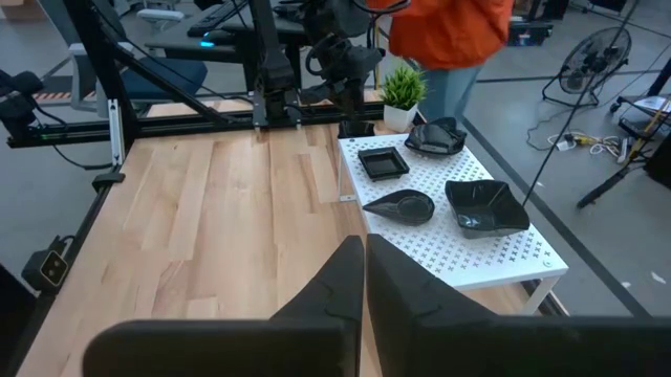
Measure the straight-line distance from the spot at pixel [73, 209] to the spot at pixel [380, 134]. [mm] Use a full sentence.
The vector from the spot at pixel [73, 209] to the spot at pixel [380, 134] has a length of 694 millimeters.

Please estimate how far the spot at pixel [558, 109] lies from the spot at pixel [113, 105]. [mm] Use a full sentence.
The straight-line distance between the spot at pixel [558, 109] and the spot at pixel [113, 105] is 3230 millimeters.

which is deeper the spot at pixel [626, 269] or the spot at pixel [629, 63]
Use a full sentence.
Looking at the spot at pixel [626, 269] and the spot at pixel [629, 63], the one further back is the spot at pixel [629, 63].

